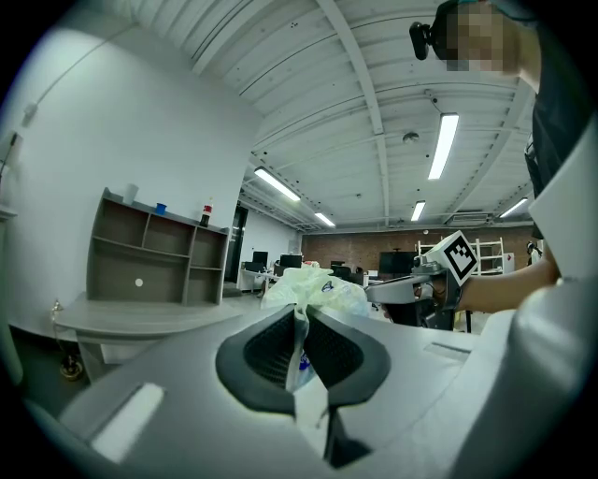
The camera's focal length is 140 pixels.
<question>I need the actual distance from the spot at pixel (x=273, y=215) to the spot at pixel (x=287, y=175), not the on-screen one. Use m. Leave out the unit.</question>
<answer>2.1</answer>
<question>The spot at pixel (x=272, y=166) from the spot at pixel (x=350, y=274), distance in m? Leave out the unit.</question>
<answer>2.5</answer>
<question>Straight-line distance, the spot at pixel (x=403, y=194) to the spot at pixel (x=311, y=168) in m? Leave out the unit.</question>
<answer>2.3</answer>
